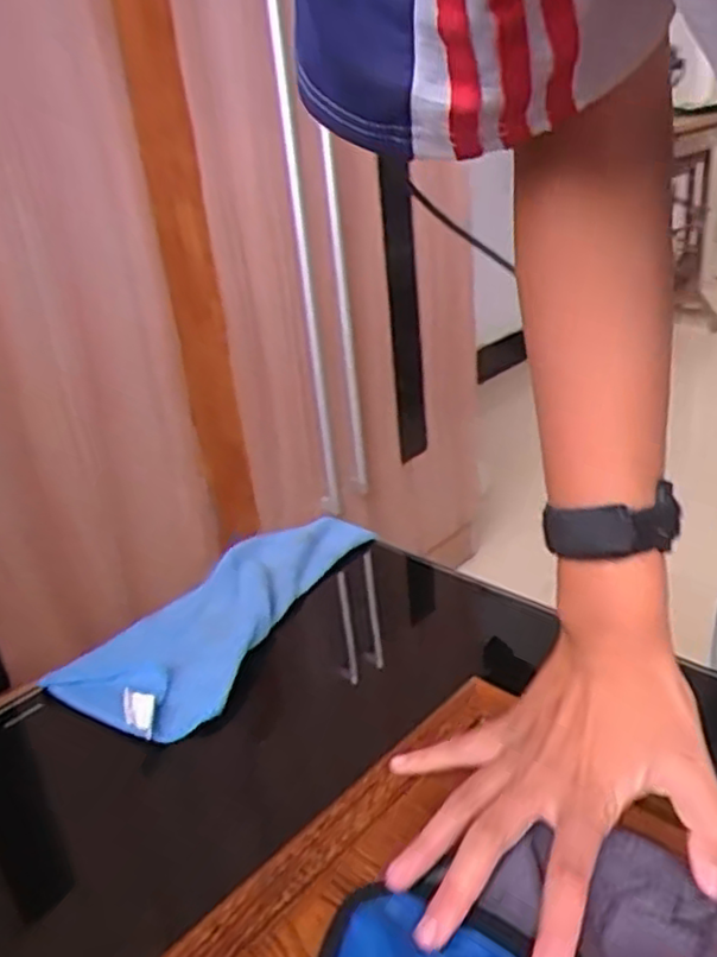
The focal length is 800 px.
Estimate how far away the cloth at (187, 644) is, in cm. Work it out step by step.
Endpoints: (97, 720), (370, 531)
True size ≈ 24.6 cm
Apparent size = √((370 - 97)² + (720 - 531)²) = 332 px
Depth = focal length · true size / apparent size = 800 · 24.6 / 332 = 59.3 cm
